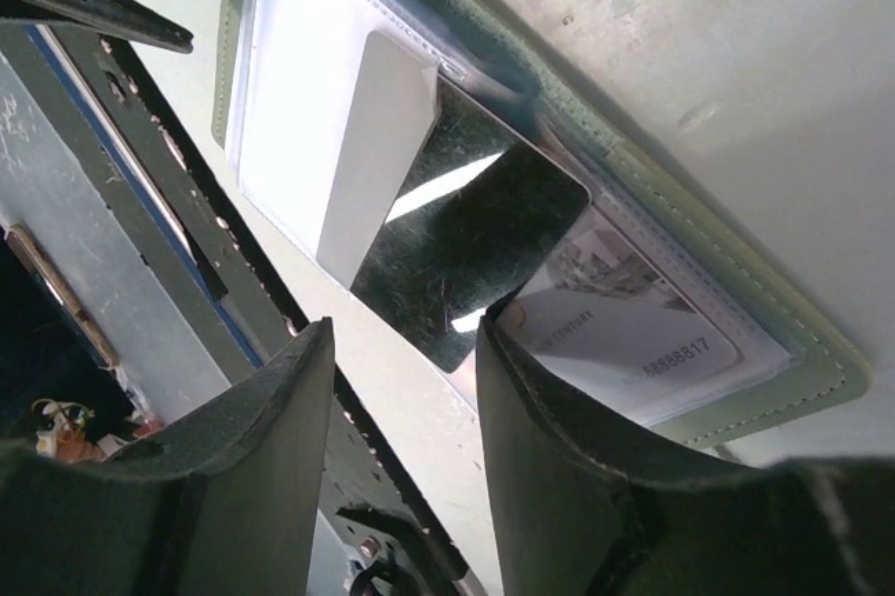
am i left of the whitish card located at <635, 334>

Yep

